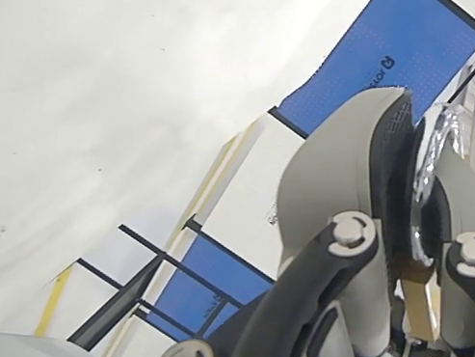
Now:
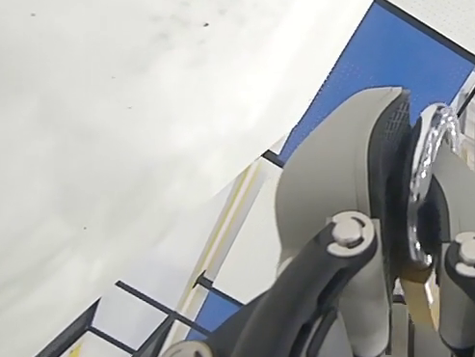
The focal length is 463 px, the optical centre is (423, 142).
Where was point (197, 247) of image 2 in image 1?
[189, 191]
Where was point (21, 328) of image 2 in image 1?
[27, 267]
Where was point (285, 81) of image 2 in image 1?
[309, 36]
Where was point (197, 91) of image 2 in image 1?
[228, 38]
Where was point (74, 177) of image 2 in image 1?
[99, 118]
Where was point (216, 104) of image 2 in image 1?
[243, 54]
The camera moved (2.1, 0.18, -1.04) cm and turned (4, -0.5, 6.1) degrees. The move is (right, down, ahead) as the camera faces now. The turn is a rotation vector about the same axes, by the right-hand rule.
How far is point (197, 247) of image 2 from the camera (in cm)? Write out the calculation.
In image 1: (189, 191)
Lens distortion: small
Without the rotation = (189, 191) rotated by (-4, 0.5, -6.1) degrees = (200, 248)
Shift in x = 200 − 197 = 3 px, too small to triangulate
Depth by eye ≈ 414.7 cm
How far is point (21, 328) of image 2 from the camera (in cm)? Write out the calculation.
In image 1: (27, 267)
Lens distortion: too large to triangulate
Depth by eye ≈ 23.5 cm
